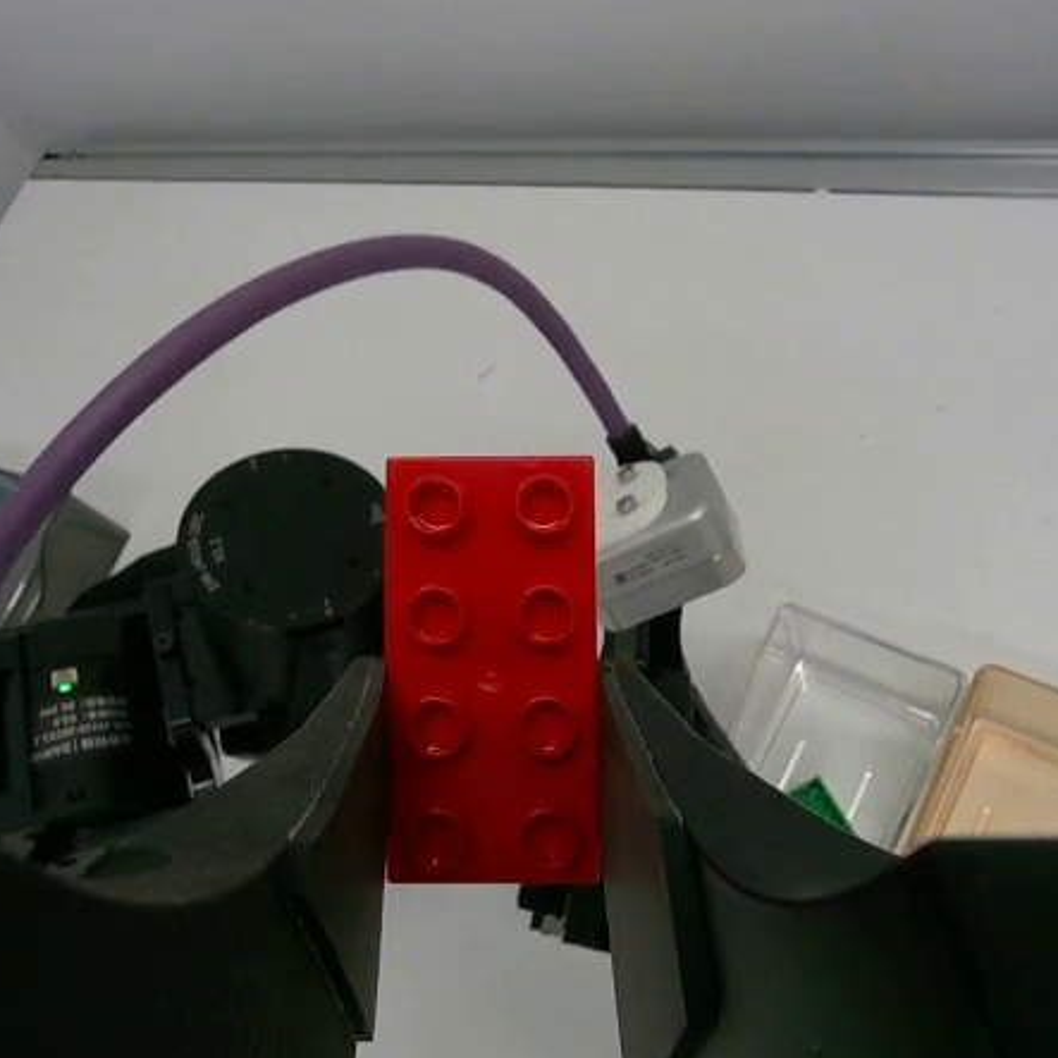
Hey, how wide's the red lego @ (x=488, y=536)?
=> Maybe 3.0 centimeters.
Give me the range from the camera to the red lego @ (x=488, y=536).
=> Maybe 13.7 centimeters.
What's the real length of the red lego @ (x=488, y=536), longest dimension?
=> I'd put the red lego @ (x=488, y=536) at 6.3 centimeters.
